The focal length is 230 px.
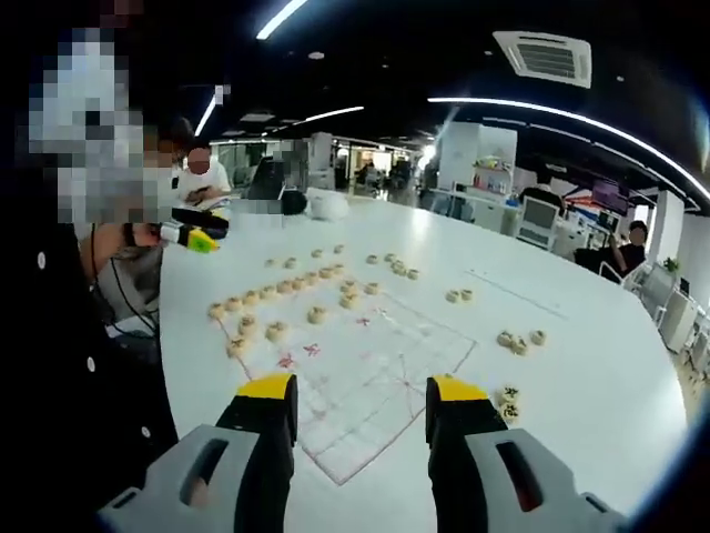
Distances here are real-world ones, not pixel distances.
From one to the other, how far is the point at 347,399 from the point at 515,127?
5687 mm

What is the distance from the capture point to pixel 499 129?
120.91 inches

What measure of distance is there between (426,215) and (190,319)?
1.024 m

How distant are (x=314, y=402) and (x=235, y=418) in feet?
0.485

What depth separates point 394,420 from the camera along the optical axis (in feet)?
0.585

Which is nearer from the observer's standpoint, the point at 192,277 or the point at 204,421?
the point at 204,421

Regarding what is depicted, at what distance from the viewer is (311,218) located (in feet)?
2.758

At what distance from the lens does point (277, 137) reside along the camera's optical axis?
16.983 ft

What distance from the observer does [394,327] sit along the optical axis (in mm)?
307

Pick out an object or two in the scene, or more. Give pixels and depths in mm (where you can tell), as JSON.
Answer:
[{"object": "paper chessboard", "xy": [372, 361], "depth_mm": 248}, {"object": "white table", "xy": [577, 389]}]

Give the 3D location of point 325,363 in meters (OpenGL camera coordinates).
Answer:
(-0.040, -0.105, -0.238)

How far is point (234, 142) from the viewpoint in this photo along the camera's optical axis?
4847 mm

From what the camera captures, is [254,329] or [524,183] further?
[524,183]

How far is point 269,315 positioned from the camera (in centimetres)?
30.2

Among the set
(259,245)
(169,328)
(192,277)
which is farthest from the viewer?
(259,245)

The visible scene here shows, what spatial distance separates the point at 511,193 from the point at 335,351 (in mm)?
4544

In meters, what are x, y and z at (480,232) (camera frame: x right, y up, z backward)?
(0.491, 0.145, -0.875)

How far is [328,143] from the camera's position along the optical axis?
5.273 meters
